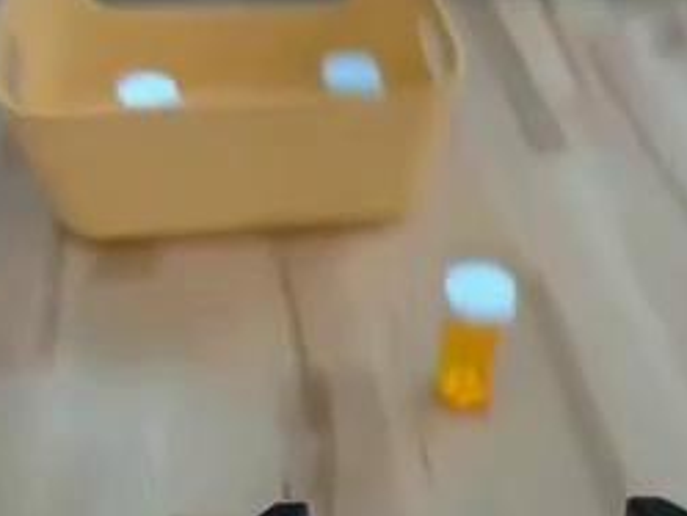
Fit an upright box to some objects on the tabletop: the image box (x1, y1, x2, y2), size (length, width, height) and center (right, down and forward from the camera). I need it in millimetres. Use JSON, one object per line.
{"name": "orange pill bottle", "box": [436, 259, 516, 411], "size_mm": [24, 20, 60], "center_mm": [49, 33, 344]}

